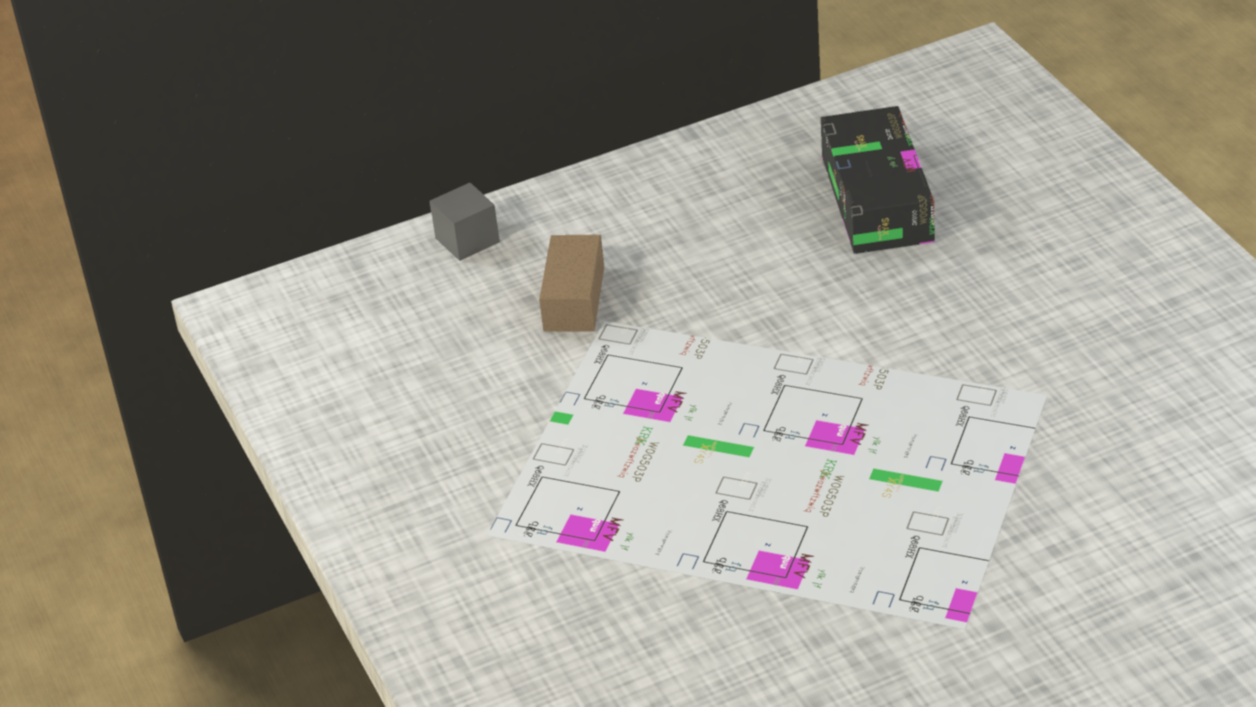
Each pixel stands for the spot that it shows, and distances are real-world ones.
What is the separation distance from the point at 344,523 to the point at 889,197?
43.2 cm

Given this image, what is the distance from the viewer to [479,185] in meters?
2.296

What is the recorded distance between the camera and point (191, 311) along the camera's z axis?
182.4 centimetres

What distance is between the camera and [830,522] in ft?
5.315

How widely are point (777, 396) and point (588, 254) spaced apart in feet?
0.567

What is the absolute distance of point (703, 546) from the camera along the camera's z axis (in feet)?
5.291

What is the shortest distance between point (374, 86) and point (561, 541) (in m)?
0.675

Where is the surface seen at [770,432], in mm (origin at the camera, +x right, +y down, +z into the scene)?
(89, 49, 1686)

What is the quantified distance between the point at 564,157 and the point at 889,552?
804 mm

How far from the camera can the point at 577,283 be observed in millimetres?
1768

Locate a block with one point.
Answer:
(465, 222)

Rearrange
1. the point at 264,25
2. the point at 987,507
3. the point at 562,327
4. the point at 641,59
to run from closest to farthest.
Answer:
the point at 987,507 → the point at 562,327 → the point at 264,25 → the point at 641,59

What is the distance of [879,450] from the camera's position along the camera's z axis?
5.463ft

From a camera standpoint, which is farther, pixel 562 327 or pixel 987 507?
pixel 562 327

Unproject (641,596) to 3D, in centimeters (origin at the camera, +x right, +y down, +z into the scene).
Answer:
(0.8, 14.3, 158.5)

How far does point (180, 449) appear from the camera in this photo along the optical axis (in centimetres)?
232.0

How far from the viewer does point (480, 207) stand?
183.4cm

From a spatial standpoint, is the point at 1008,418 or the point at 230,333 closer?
the point at 1008,418
